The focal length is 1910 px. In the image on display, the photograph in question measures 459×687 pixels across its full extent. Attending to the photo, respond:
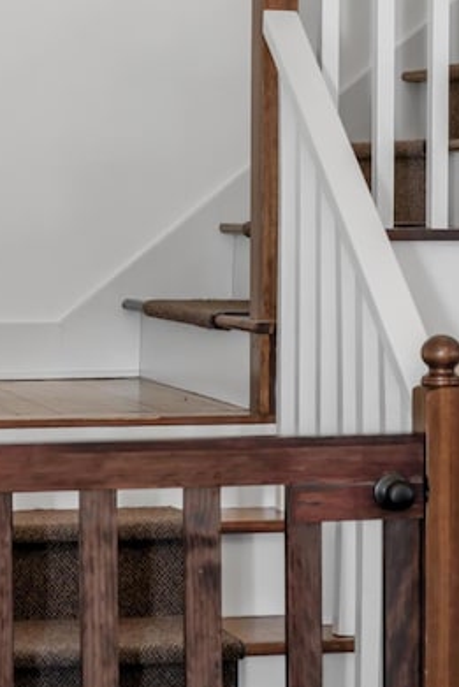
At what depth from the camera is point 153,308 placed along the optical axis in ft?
13.1

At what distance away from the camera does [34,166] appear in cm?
416

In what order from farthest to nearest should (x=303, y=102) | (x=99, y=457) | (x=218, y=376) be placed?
(x=218, y=376) → (x=303, y=102) → (x=99, y=457)

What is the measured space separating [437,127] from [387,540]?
3.22 ft

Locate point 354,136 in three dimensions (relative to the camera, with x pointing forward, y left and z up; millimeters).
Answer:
(4383, -287, 475)

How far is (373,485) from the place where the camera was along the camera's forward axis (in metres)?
2.67

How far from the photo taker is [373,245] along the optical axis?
115 inches

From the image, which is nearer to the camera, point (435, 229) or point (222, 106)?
point (435, 229)

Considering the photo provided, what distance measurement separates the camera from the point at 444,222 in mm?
3420

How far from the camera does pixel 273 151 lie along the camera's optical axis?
10.9 feet

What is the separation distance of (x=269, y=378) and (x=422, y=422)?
2.24 feet

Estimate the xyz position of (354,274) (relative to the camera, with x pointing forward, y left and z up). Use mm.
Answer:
(2944, -191, 105)

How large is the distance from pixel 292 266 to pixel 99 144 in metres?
1.08

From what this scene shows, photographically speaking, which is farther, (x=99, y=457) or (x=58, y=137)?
(x=58, y=137)

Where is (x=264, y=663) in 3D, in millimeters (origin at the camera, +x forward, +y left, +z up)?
(3068, -53, -499)

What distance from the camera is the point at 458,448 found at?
8.84 ft

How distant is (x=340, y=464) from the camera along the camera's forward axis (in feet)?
8.74

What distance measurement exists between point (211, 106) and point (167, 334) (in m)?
0.58

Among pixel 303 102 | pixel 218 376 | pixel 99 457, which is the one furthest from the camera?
pixel 218 376

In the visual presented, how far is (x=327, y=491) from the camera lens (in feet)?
8.72

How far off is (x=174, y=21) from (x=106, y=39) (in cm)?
16

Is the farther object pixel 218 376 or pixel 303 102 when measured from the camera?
pixel 218 376

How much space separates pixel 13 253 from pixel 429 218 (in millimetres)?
1110
